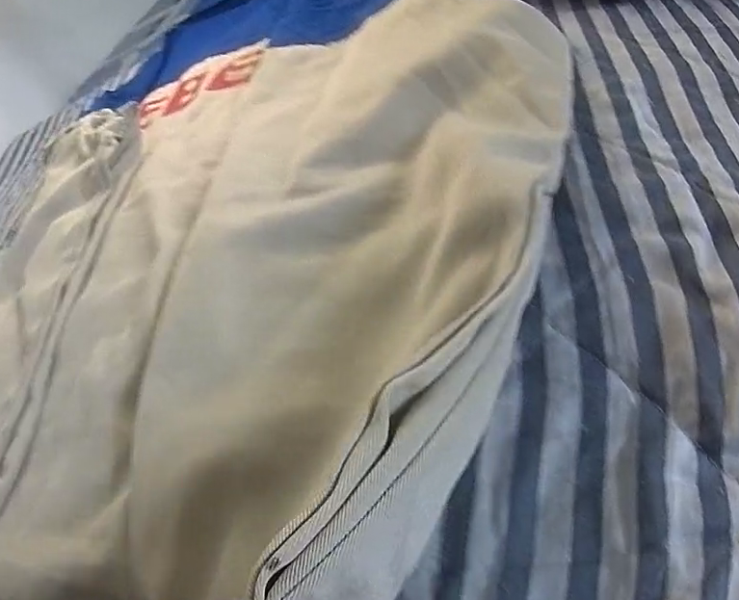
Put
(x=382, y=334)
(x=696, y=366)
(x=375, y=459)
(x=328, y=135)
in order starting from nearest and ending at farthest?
(x=375, y=459)
(x=696, y=366)
(x=382, y=334)
(x=328, y=135)

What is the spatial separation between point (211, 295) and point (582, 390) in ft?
0.601

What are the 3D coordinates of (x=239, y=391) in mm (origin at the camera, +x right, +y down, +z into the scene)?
(-55, 38, 243)

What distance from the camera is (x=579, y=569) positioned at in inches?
6.34

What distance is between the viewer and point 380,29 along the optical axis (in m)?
0.401

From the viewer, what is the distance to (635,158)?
25.7cm

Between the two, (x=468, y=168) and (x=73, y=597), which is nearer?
(x=73, y=597)

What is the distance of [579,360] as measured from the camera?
0.207 metres

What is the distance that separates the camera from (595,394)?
197 millimetres

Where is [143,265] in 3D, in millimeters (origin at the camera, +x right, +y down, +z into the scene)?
(-136, -25, 345)

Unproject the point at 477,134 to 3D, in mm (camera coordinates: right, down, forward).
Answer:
(54, -83, 282)

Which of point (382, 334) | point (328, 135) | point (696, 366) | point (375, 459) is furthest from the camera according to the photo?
point (328, 135)

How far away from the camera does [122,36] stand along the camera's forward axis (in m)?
1.006

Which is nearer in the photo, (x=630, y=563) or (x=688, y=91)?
(x=630, y=563)

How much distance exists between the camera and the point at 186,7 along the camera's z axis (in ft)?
2.969

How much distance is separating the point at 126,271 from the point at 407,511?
0.275m

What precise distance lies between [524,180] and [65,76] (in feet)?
2.989

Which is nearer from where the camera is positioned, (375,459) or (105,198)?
(375,459)

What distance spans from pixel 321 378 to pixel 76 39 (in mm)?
975

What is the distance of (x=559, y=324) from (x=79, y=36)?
40.32 inches

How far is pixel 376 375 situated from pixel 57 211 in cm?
35.4

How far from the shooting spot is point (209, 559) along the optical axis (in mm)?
198

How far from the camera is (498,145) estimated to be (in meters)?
0.270
